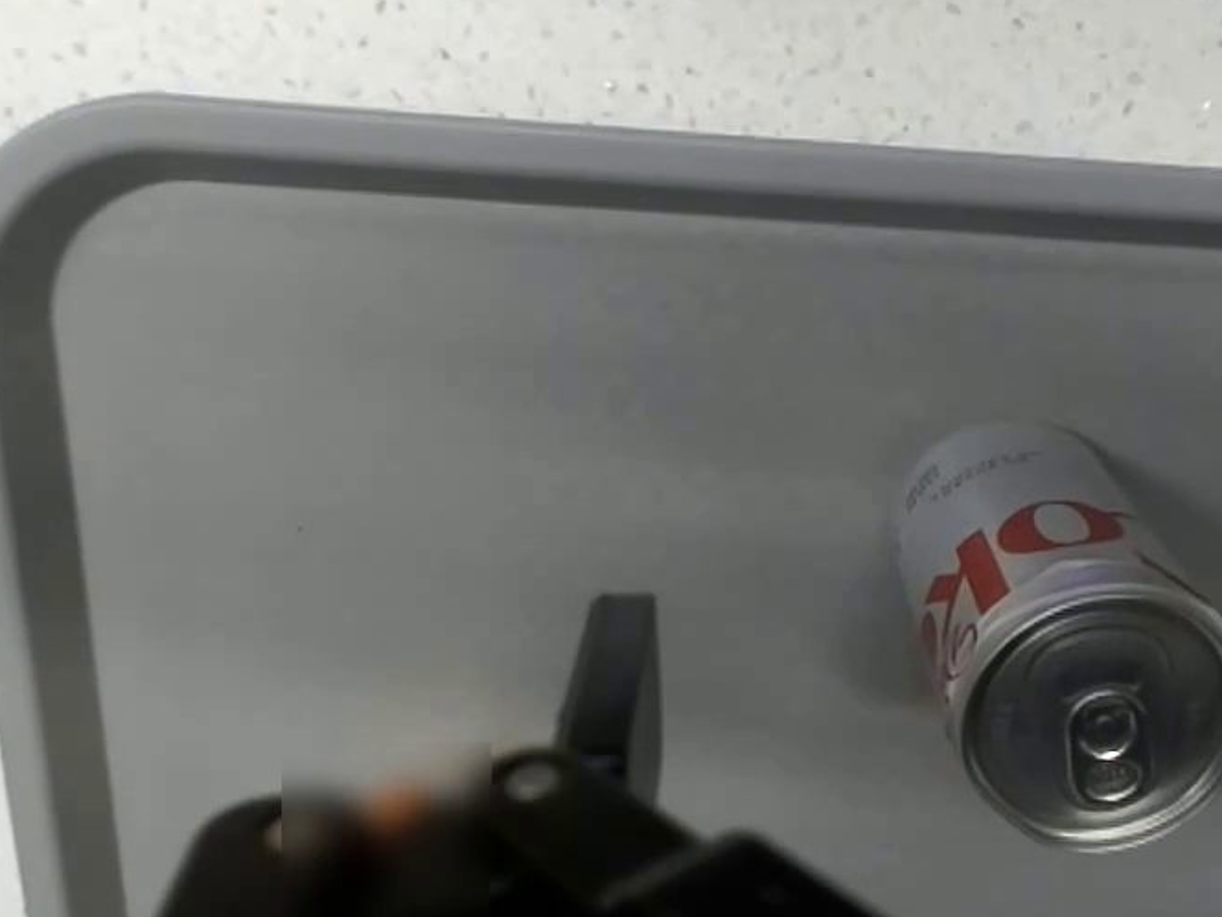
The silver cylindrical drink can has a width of 0.05 meters.
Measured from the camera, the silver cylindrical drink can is 0.24 meters away.
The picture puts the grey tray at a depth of 0.33 meters.
